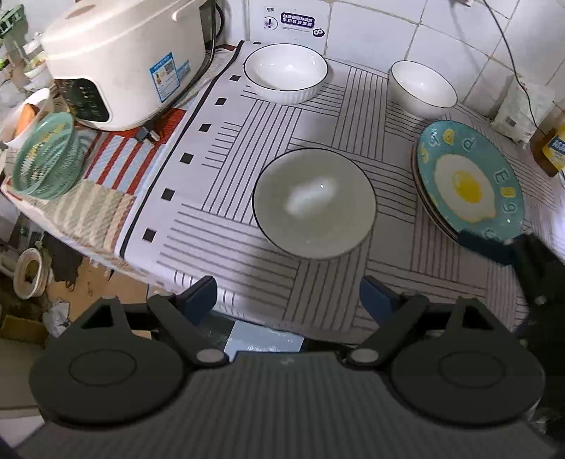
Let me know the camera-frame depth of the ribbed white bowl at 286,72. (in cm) 36.7
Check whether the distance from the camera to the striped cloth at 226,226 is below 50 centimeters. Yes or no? yes
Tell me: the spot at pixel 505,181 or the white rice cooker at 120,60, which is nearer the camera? white rice cooker at 120,60
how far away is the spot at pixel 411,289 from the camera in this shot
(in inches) 10.4
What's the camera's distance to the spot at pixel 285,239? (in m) 0.232
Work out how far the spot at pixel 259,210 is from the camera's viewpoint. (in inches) 9.4
